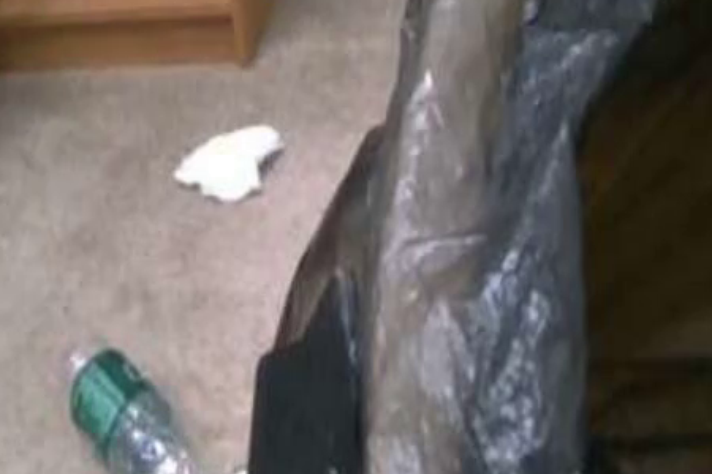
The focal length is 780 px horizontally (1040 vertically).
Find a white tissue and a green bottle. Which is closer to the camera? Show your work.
White tissue: pixel (231, 163), depth ≈ 88.0 cm
Green bottle: pixel (113, 411), depth ≈ 58.7 cm
Comparison: 58.7 < 88.0
Closer: green bottle
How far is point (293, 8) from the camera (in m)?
1.169
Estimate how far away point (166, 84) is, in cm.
104.7
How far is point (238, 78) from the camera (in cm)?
103.8
